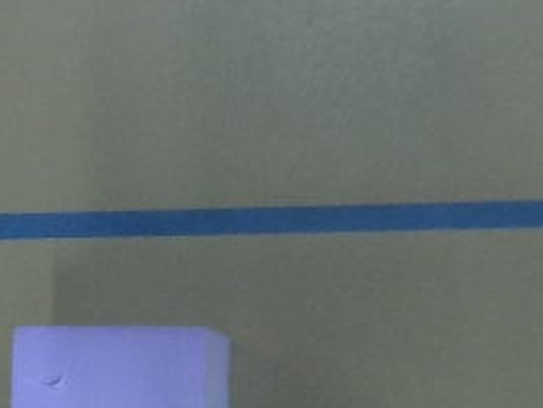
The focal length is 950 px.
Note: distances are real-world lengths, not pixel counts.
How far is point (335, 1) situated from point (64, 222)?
133 millimetres

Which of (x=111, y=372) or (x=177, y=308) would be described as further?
(x=177, y=308)

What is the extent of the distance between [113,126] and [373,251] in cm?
11.0

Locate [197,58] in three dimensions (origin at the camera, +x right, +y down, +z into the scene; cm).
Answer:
(-2.8, -5.5, 37.1)

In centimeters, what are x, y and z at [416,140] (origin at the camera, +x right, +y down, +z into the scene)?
(5.5, -2.4, 35.8)

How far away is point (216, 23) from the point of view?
0.37 meters

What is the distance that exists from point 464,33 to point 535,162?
56 mm

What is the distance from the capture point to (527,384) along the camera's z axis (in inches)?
13.28

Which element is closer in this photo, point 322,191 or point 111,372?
point 111,372

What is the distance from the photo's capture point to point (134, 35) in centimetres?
37.5

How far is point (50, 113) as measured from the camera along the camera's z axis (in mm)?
371

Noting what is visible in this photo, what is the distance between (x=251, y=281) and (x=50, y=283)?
0.08 metres

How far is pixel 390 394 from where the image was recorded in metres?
0.34

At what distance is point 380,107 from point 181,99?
76mm

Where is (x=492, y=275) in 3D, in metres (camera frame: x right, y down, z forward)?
(0.081, 0.026, 0.346)

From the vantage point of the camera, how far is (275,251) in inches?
13.95

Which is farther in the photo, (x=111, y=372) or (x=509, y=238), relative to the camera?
(x=509, y=238)

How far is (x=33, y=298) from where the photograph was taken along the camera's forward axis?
0.36 meters

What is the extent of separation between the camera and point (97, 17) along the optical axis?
1.238 feet

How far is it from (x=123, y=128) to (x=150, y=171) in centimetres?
2.0

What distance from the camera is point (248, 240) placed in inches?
14.01
